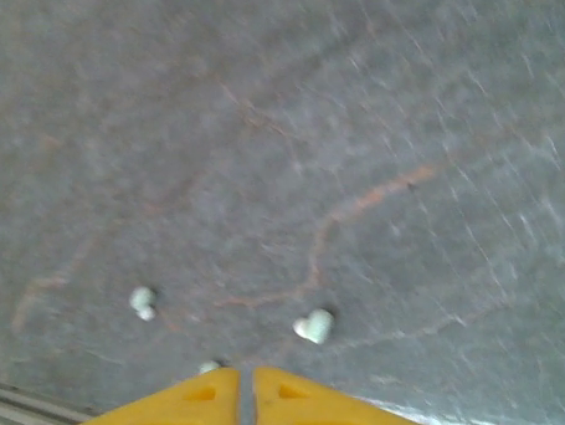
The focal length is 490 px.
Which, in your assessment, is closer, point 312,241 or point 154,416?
point 154,416

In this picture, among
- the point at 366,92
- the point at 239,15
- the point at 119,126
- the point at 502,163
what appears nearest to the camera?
the point at 502,163

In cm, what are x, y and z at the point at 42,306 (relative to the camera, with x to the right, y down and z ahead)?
(-25.8, 10.1, 50.3)

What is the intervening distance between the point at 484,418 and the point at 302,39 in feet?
0.842

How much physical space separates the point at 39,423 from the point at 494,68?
54.1 cm

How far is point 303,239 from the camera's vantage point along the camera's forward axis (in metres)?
0.331

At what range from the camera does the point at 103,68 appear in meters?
0.450

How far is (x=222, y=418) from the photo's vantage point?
70 mm

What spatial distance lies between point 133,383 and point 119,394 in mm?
24

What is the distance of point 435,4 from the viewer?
28.5 cm

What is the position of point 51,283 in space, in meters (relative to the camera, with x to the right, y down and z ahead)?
(-0.244, 0.075, 0.494)

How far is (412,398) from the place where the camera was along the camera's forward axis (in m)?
0.291

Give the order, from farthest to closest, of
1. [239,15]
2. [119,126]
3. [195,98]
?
[119,126] → [195,98] → [239,15]

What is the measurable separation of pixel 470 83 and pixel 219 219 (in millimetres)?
196

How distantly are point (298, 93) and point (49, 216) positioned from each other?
1.047 feet

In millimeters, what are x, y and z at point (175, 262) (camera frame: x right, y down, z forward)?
(-89, 41, 396)

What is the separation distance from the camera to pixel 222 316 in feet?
1.208

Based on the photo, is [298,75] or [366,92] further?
[298,75]

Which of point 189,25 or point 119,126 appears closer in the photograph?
point 189,25

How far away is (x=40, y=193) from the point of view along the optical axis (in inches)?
19.99

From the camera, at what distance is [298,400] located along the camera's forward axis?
0.250ft

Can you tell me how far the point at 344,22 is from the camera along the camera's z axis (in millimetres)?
315

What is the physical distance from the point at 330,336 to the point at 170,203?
0.172 metres
